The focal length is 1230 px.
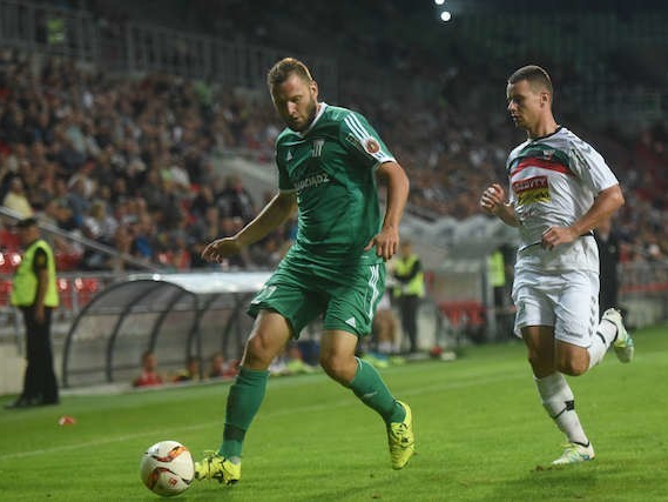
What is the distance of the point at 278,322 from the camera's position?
6618 millimetres

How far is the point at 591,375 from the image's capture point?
561 inches

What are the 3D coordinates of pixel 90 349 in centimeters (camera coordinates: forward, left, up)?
(1711, 338, -137)

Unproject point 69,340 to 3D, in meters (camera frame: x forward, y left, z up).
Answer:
(16.43, 3.53, -1.19)

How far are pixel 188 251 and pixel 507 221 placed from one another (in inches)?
557

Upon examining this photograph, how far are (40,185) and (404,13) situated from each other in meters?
26.4

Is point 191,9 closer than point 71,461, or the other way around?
point 71,461

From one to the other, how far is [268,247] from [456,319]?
4114 mm

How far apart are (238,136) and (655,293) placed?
11.1 metres

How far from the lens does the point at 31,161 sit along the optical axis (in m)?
19.7

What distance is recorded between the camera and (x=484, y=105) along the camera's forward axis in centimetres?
4052

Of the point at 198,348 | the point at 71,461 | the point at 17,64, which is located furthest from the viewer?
the point at 17,64

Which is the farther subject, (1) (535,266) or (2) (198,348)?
(2) (198,348)

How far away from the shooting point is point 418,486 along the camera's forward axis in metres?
6.55

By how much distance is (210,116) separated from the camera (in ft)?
93.6

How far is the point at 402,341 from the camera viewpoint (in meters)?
22.0

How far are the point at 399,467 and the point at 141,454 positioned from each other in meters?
2.80

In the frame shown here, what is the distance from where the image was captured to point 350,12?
41.2 m

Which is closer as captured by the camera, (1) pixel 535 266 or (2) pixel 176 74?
(1) pixel 535 266

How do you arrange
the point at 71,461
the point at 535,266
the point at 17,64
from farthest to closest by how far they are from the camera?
the point at 17,64 > the point at 71,461 > the point at 535,266

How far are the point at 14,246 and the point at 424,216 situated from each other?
15067 millimetres

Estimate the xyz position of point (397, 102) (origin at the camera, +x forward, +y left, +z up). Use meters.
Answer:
(37.18, -1.92, 4.48)

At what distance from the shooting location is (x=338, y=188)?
22.0 feet
